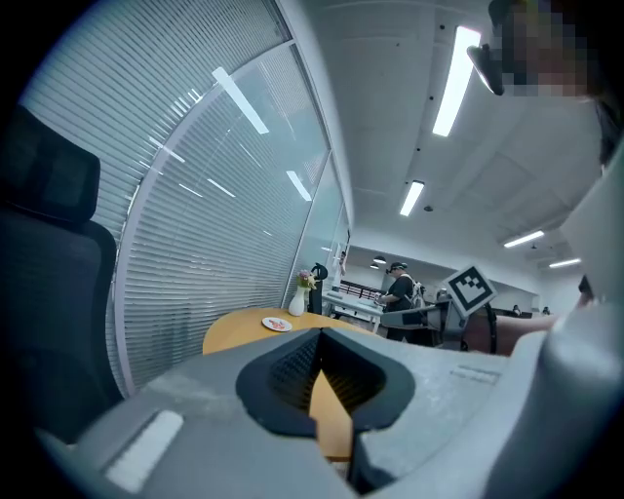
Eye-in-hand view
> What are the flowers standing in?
The flowers are standing in a white vase.
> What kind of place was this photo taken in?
It was taken in an indoor office or workshop space with glass partitions and ceiling lights.
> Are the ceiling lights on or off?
They are on.
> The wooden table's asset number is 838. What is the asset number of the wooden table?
The wooden table's asset number is 838.
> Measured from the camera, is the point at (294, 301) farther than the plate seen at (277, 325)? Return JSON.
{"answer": true}
